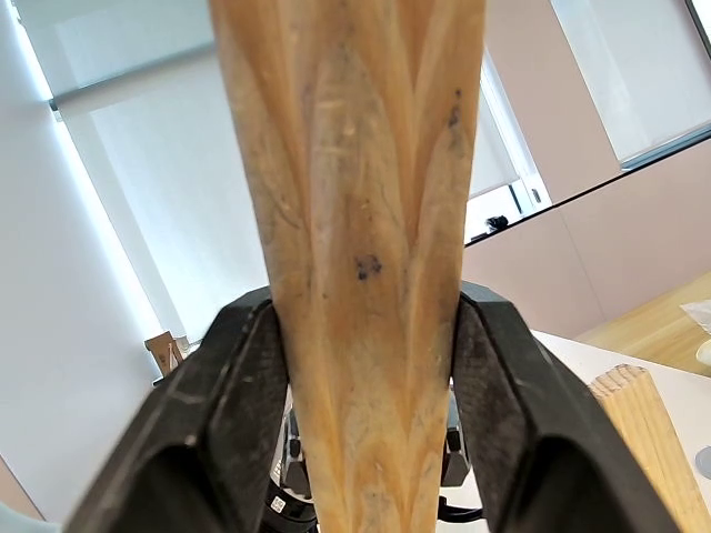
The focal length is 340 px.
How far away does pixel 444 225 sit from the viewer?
2.68 inches

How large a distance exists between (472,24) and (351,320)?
60 mm

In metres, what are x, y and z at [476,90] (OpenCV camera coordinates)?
(0.022, -0.036, 0.065)

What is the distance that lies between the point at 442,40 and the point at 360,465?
94 millimetres

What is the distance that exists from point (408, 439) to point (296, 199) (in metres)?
0.063

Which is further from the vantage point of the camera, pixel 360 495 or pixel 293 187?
pixel 360 495

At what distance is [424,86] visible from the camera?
6.2 centimetres

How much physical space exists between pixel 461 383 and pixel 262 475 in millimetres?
46

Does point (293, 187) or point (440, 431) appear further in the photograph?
point (440, 431)

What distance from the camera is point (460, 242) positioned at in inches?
2.77

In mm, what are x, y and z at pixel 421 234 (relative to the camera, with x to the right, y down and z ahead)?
(12, -9, 67)

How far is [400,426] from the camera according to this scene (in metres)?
0.082

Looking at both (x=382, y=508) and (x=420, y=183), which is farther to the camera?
(x=382, y=508)

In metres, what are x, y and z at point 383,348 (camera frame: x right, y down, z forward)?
(0.005, 0.015, 0.074)

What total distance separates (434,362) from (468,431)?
1.5 centimetres

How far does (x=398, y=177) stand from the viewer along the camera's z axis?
0.063m

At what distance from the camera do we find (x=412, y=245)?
6.7 cm

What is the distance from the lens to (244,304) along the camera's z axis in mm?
74

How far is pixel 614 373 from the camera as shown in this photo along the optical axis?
0.695 ft

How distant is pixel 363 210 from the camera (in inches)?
2.51
